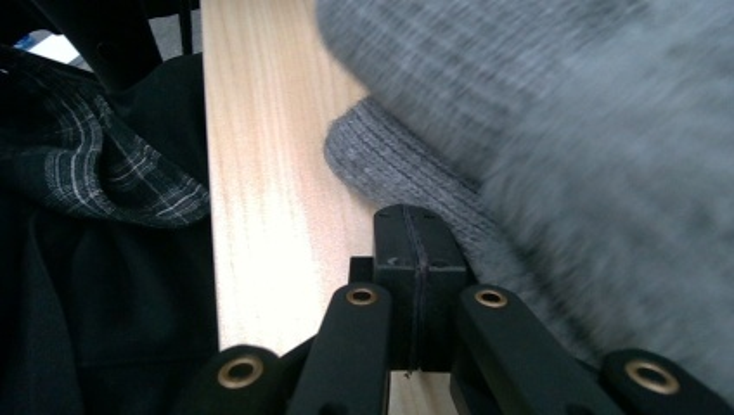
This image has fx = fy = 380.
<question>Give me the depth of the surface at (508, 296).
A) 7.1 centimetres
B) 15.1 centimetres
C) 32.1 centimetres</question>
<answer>A) 7.1 centimetres</answer>
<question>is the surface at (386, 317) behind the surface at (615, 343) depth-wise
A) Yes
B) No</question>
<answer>B) No</answer>
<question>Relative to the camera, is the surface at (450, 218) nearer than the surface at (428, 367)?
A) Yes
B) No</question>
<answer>B) No</answer>
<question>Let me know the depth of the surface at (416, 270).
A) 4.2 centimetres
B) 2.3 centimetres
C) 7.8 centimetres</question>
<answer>C) 7.8 centimetres</answer>
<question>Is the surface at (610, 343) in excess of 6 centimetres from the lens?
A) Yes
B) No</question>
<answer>A) Yes</answer>
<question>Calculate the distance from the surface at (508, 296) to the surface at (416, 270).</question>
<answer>1.8 centimetres</answer>
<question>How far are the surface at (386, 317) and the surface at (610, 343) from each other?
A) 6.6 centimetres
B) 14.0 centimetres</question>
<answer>A) 6.6 centimetres</answer>
